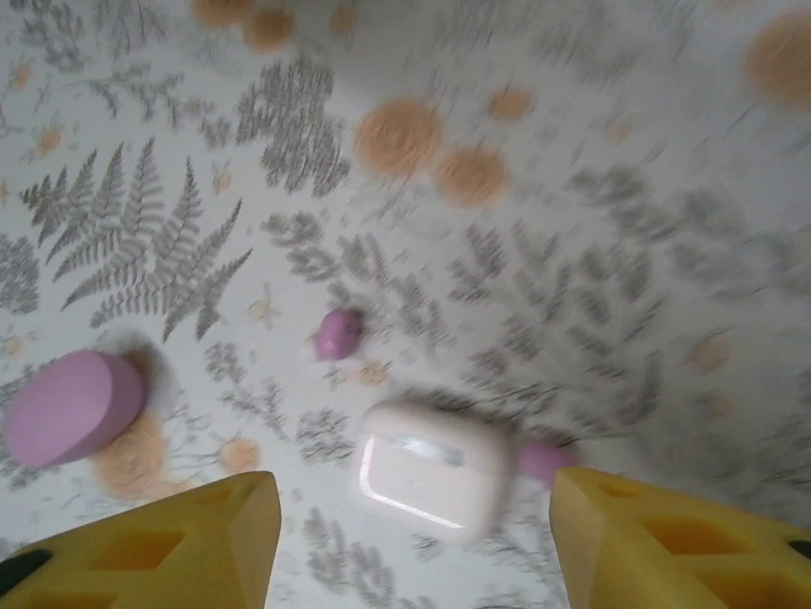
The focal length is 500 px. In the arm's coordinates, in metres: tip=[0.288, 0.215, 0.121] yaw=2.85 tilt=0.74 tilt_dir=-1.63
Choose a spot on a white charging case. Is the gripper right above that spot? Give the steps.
White charging case: at (432, 470)
Spot straight below the gripper: (464, 469)
Offset right in the picture ~ -0.011 m
Offset up in the picture ~ 0.000 m
Picture right, in the arm's axes = (cos(yaw), sin(yaw)) = (cos(2.85), sin(2.85)) = (-0.958, 0.287)
Picture up, in the arm's axes = (-sin(yaw), cos(yaw)) = (-0.287, -0.958)
Move = offset right * picture right + offset up * picture up = -0.011 * (-0.958, 0.287) + 0.000 * (-0.287, -0.958) = (0.011, -0.003) m
New position = tip + move = (0.288, 0.215) + (0.011, -0.003) = (0.299, 0.212) m
Length of the move = sqrt(0.011**2 + (-0.003)**2) = 0.011 m
Lined up (within 0.02 m)? 0.011 < 0.02, so yes
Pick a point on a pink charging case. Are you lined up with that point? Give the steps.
Pink charging case: at (83, 400)
Spot straight below the gripper: (464, 469)
Offset right in the picture ~ -0.164 m
Offset up in the picture ~ 0.029 m
Picture right, in the arm's axes = (cos(yaw), sin(yaw)) = (cos(2.85), sin(2.85)) = (-0.958, 0.287)
Picture up, in the arm's axes = (-sin(yaw), cos(yaw)) = (-0.287, -0.958)
Move = offset right * picture right + offset up * picture up = -0.164 * (-0.958, 0.287) + 0.029 * (-0.287, -0.958) = (0.149, -0.075) m
New position = tip + move = (0.288, 0.215) + (0.149, -0.075) = (0.437, 0.140) m
Length of the move = sqrt(0.149**2 + (-0.075)**2) = 0.167 m
Lined up (within 0.02 m)? 0.167 >= 0.02, so no
